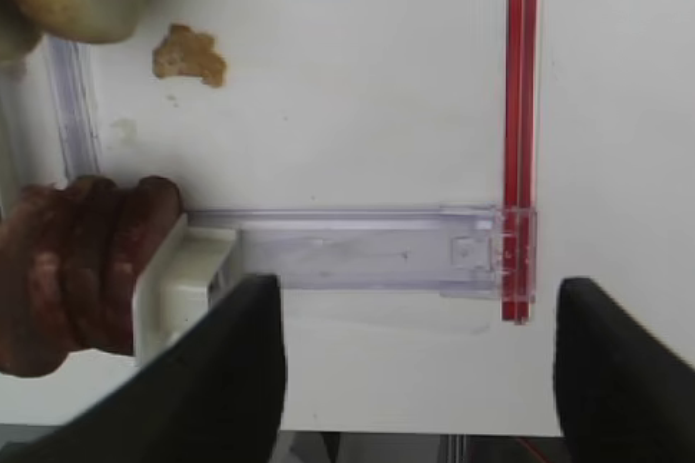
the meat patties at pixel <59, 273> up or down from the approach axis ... down
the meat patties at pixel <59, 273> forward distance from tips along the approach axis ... 0.089 meters
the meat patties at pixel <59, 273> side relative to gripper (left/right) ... left
